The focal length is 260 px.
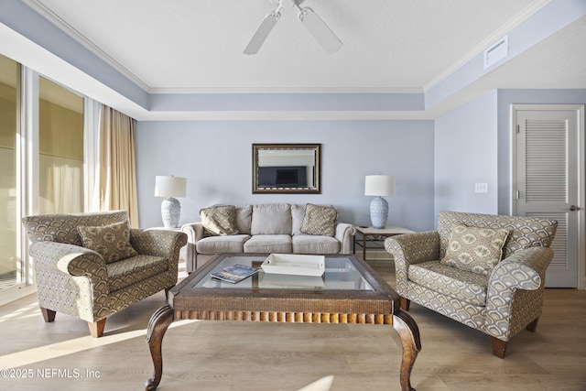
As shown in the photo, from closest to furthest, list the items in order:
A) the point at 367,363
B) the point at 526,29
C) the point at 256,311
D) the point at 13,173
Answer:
the point at 256,311
the point at 367,363
the point at 526,29
the point at 13,173

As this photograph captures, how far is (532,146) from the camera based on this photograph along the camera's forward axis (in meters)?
2.70

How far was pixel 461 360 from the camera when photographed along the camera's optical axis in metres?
1.61

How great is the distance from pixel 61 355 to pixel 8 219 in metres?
1.69

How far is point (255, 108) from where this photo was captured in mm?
3467

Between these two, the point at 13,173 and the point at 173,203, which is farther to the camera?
the point at 173,203

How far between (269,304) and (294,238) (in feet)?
6.27

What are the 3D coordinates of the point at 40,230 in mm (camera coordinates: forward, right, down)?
(2012, -1962, 271)

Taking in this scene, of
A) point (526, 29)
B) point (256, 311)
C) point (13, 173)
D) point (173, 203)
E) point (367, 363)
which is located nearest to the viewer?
point (256, 311)

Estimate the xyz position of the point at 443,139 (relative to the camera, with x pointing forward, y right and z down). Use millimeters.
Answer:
(3660, 2131, -790)

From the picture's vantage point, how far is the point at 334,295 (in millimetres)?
1336

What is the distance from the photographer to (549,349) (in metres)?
1.72

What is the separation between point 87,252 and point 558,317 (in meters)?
3.66

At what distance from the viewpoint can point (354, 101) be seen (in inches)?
136

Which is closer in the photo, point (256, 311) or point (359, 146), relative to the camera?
point (256, 311)

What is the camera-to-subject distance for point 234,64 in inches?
111

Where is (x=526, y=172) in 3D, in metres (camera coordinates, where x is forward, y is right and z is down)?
(2.70, 2.44, -0.24)

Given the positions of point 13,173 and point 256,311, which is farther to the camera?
point 13,173

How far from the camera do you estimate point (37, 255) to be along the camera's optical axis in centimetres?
190

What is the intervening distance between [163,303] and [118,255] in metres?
0.60

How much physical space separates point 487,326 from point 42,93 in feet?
14.6

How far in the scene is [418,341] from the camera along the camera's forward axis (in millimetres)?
1228

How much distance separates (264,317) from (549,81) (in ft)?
11.2
